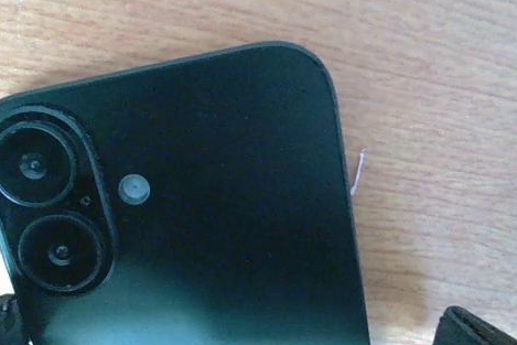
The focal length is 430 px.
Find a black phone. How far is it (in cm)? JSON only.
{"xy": [195, 260], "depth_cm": 8.8}
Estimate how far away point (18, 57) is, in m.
0.084
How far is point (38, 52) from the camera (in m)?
0.084
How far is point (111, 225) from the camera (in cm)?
8.5
